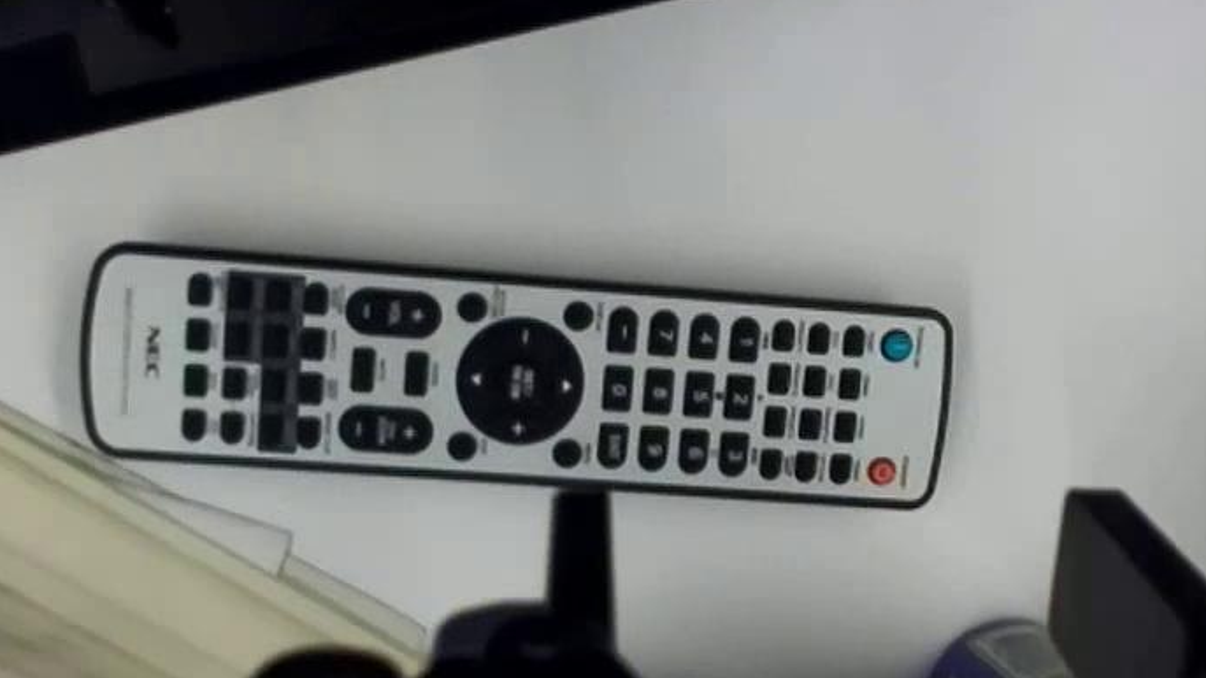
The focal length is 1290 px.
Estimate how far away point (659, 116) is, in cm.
32.5
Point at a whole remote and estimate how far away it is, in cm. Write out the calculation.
Position in the image: (518, 375)
Edges: (83, 346), (946, 410)
Size in the image = √((946 - 83)² + (410 - 346)²) = 865 px
Actual size ≈ 20.8 cm
Distance = focal length × actual size / size in the image = 1290 × 20.8 / 865 = 31.0 cm
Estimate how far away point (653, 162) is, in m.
0.326
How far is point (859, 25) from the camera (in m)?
0.328
